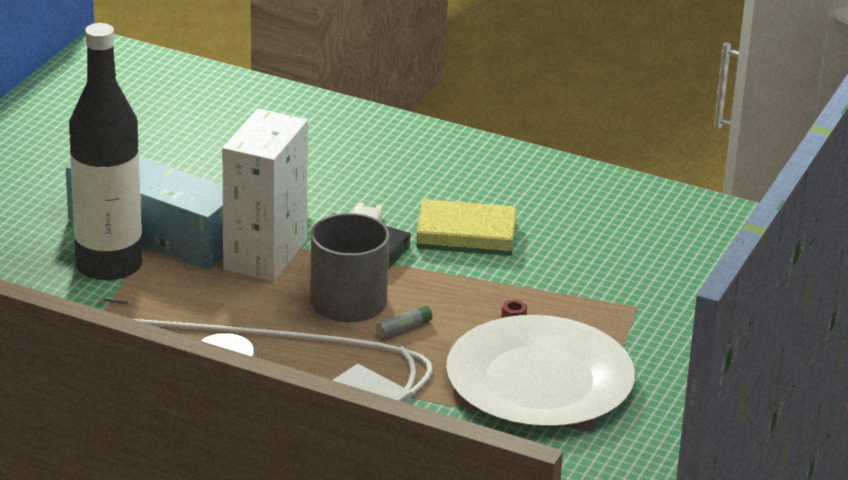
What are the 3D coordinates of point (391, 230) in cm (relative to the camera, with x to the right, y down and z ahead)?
(-3.8, -1.1, 293.0)

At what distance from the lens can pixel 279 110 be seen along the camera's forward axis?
10.493ft

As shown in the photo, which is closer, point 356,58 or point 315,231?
point 315,231

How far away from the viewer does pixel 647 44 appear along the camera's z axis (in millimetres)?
4678

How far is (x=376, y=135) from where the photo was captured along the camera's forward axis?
3.154 m

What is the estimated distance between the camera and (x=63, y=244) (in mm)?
2920

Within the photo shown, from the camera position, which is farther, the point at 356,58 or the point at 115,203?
the point at 356,58

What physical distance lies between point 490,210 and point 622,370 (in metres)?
0.331

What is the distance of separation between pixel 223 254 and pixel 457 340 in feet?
1.001

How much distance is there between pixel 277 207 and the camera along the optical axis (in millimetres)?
2824

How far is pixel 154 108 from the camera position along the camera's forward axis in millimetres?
3192

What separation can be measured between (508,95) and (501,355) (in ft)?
5.865

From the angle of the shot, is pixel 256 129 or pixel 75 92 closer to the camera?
pixel 256 129

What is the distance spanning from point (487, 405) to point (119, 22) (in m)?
2.196

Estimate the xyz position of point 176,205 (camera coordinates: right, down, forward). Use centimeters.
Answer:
(-28.1, -3.9, 286.3)

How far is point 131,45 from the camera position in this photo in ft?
10.924

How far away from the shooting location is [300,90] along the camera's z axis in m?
3.243

